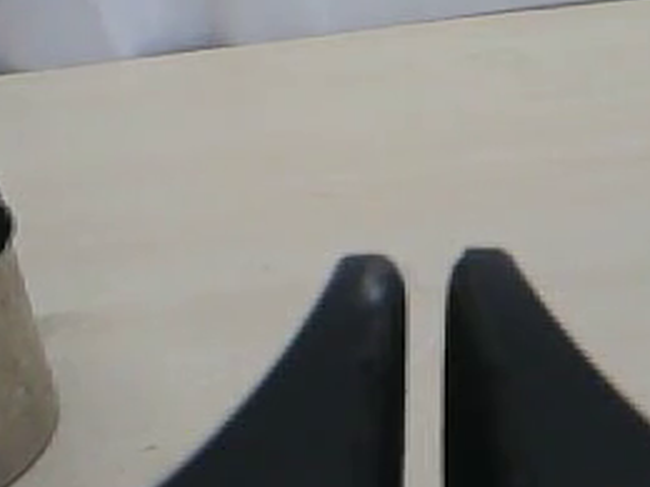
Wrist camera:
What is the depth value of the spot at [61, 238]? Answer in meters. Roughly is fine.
approx. 0.57 meters

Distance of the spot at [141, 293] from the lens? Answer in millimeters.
approx. 522 millimeters

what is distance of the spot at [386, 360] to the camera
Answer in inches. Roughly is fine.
approx. 4 inches

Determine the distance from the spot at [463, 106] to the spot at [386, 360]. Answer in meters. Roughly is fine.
approx. 0.54 meters

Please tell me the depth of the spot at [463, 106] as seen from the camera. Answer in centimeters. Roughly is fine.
approx. 62 centimeters

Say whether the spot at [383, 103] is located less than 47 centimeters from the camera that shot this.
no

